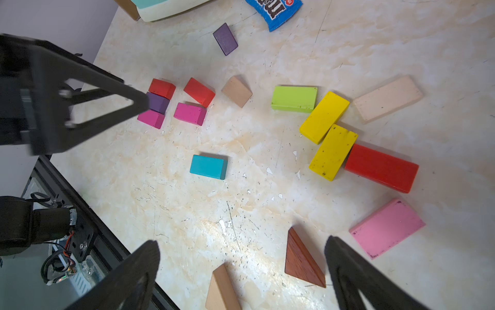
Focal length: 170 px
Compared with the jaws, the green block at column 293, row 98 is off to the right.
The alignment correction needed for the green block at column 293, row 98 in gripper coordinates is 71 mm right and 38 mm up.
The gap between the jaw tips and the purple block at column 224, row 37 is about 328 mm.
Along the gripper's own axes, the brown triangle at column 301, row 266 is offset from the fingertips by 64 mm right, 102 mm down and 53 mm forward.
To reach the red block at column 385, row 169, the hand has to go right.
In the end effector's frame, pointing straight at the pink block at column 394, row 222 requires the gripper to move down.
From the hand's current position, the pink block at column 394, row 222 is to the right.
